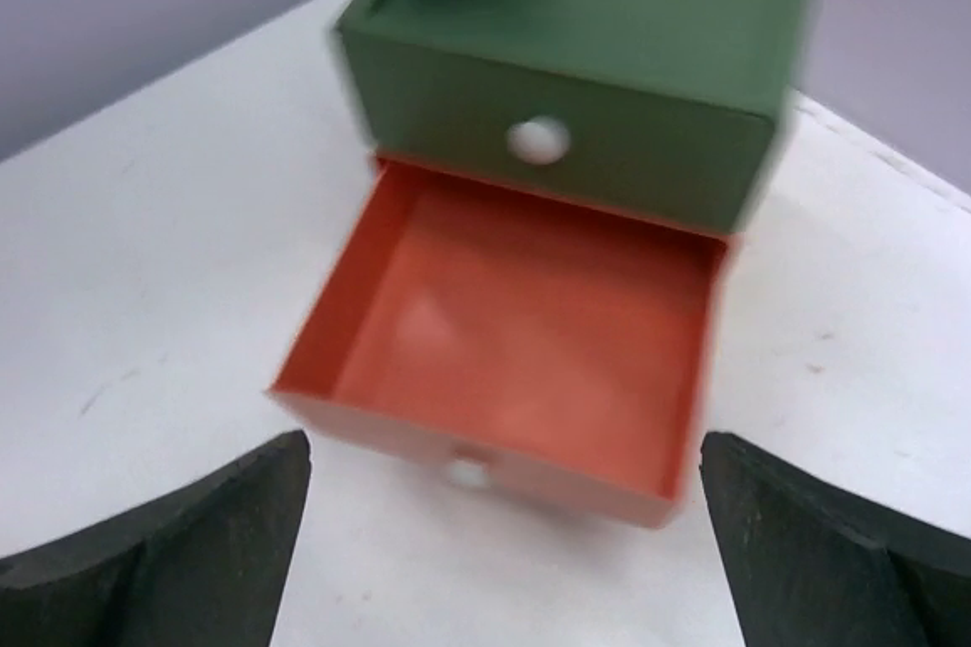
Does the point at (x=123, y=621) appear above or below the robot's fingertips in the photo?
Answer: In the photo, the point at (x=123, y=621) is below the robot's fingertips.
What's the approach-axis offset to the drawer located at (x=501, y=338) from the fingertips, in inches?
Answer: About 6.3 in, forward only.
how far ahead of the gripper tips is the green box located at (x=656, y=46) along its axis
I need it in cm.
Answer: Around 17.7 cm to go.
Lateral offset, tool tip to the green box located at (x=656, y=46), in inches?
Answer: Probably 2.4 in right.
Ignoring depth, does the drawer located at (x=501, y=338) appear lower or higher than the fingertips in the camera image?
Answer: In the camera image, the drawer located at (x=501, y=338) appears higher than the fingertips.
